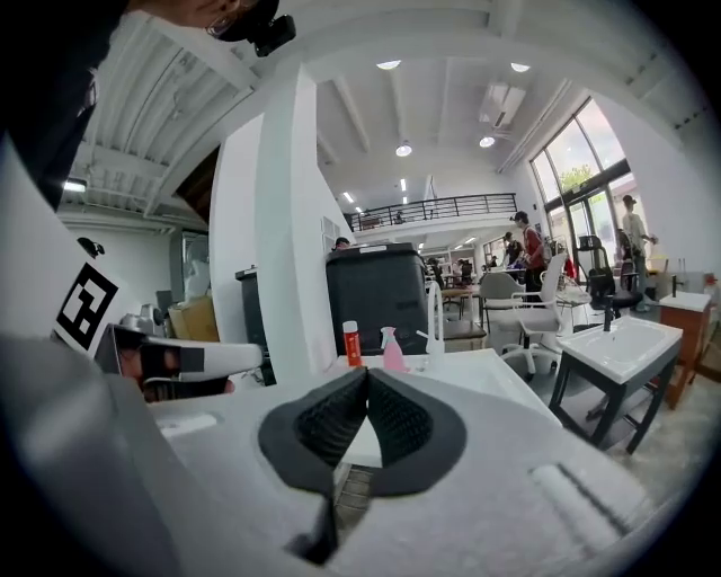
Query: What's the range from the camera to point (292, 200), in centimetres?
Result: 60 centimetres
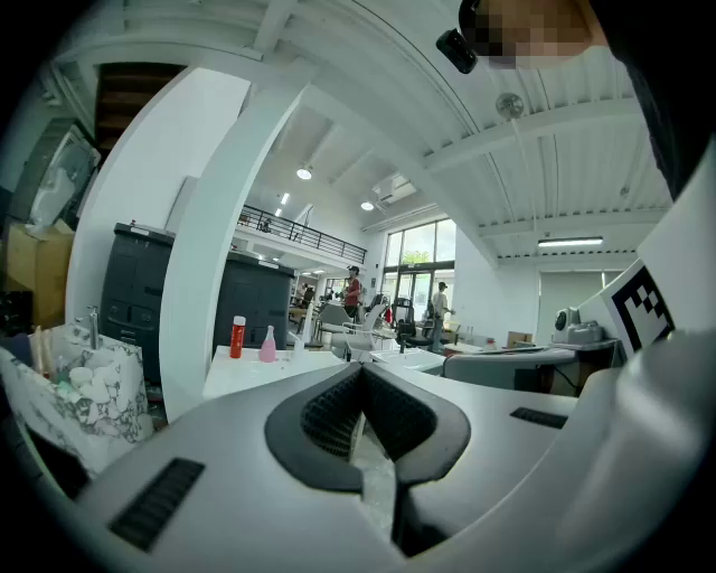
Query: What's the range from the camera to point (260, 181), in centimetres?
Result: 509 centimetres
